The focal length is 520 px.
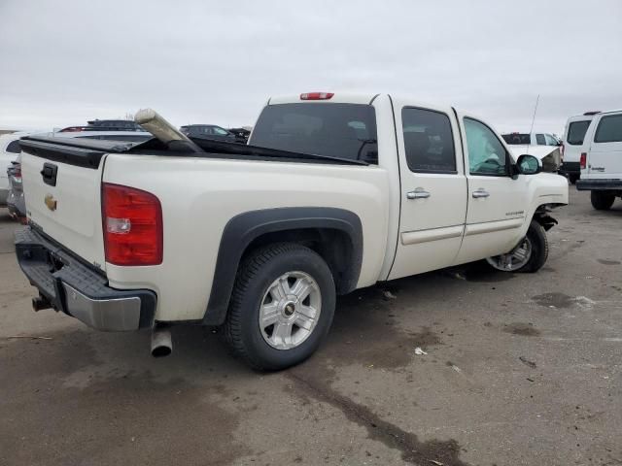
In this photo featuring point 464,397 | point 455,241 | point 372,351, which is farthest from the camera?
point 455,241

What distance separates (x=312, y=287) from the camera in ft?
11.3

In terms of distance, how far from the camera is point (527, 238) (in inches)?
232

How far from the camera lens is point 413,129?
4.14 m

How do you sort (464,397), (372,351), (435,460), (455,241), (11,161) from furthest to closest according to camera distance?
(11,161)
(455,241)
(372,351)
(464,397)
(435,460)

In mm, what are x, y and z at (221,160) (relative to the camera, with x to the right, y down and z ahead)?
(-491, -395, 2855)

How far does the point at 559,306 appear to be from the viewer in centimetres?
479

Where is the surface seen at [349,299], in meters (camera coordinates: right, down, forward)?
(0.36, 0.63, 4.92)

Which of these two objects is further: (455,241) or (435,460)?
(455,241)

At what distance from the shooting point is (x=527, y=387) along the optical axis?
10.5 feet

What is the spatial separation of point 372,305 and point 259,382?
69.3 inches

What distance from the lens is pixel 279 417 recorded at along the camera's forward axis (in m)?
2.88

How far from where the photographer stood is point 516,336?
4.04m

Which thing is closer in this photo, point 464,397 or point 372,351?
point 464,397

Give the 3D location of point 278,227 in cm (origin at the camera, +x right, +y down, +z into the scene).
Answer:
(-19, -3, 307)

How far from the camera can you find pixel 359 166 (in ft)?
12.0

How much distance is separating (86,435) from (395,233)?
2.38 m

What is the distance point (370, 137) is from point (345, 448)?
2252 mm

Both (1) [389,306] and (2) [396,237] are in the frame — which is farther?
(1) [389,306]

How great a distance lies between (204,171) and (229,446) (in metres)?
1.41

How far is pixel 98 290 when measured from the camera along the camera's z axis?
8.70ft

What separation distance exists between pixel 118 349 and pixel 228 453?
1.59 meters

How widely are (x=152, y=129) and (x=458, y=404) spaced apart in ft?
7.41
